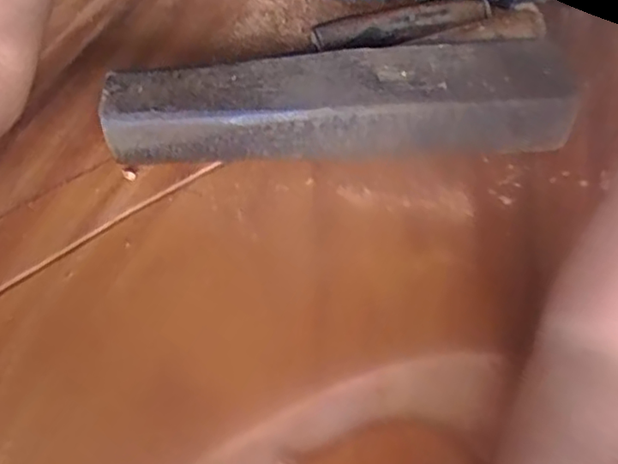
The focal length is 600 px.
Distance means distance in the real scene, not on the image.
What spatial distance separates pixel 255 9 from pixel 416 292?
27.0 centimetres

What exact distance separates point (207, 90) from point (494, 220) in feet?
0.563

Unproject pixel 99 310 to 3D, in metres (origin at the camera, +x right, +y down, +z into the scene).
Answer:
(-0.101, 0.038, 0.288)

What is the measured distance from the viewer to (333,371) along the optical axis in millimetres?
272

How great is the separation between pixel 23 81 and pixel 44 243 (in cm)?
9.3

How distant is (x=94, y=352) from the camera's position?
27.4cm

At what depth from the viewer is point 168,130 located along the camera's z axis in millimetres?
323

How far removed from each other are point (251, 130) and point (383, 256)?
3.89 inches

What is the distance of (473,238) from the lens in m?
0.315

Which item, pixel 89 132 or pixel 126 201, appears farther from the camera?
pixel 89 132

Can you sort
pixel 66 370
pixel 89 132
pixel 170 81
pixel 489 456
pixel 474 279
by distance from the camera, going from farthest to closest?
pixel 89 132 > pixel 170 81 > pixel 474 279 > pixel 66 370 > pixel 489 456

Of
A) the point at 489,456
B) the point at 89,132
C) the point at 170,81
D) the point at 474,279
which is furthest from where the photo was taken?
the point at 89,132

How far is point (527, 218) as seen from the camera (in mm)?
321

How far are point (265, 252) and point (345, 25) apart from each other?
169 mm

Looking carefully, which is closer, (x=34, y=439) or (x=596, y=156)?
(x=34, y=439)

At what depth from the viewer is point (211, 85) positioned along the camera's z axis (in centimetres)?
33.3

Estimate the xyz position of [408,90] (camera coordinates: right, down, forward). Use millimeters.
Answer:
(55, -78, 327)

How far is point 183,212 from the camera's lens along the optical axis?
0.328 m

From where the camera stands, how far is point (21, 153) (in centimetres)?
35.9

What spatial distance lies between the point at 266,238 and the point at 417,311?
8.6 centimetres

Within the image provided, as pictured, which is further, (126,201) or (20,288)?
(126,201)

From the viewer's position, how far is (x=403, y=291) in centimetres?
29.7

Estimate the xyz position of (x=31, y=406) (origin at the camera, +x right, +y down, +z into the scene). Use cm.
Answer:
(-12.1, 7.6, 25.9)
